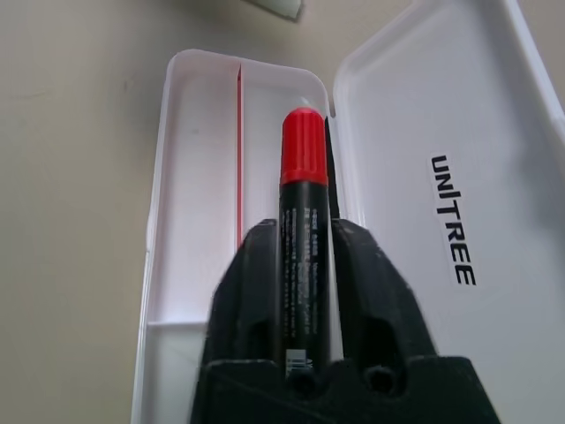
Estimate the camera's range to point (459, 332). 12 centimeters
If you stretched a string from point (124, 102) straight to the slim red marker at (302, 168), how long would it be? 11 centimeters
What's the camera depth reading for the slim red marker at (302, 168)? 12 centimeters
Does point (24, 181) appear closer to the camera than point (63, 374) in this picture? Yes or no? no
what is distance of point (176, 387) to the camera 13 centimeters
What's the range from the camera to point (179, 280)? 14 centimeters
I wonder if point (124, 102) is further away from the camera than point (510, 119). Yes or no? yes
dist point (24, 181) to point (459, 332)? 18 centimeters
